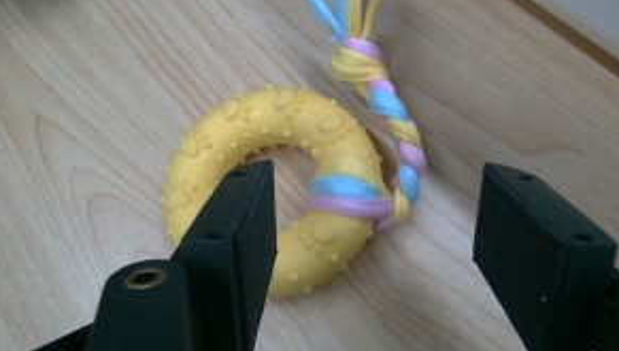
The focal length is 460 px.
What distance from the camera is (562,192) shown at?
142 mm

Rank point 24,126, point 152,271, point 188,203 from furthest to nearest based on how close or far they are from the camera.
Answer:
1. point 24,126
2. point 188,203
3. point 152,271

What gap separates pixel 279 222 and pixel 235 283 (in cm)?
8.3

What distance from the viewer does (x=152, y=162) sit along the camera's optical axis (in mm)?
173

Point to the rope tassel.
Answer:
[369,67]

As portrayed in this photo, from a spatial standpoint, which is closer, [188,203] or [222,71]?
[188,203]

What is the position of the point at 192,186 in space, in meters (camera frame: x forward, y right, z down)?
(0.142, -0.035, 0.003)

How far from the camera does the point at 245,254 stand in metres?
0.076

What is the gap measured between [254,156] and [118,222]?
5.3 centimetres

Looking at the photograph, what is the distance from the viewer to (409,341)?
0.133 metres

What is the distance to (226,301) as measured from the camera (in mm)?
72

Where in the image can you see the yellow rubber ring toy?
(345, 147)

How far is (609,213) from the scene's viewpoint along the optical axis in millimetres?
137

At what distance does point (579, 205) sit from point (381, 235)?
63 millimetres

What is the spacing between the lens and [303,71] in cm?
17.7

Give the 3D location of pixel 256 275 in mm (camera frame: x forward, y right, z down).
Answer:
(83, -9, 18)

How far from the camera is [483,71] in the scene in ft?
0.538

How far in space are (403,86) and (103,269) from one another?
0.122m

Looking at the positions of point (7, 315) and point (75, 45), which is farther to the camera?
point (75, 45)
